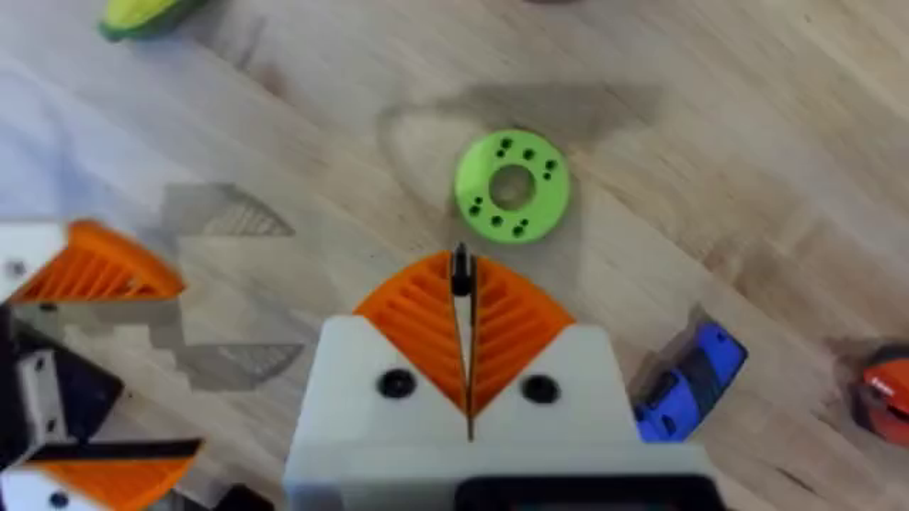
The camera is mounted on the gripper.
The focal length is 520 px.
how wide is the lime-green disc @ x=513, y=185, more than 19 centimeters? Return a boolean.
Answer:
False
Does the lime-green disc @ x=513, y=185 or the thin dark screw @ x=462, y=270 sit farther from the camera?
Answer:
the lime-green disc
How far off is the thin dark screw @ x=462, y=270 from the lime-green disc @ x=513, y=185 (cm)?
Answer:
Looks like 24.7 centimeters.
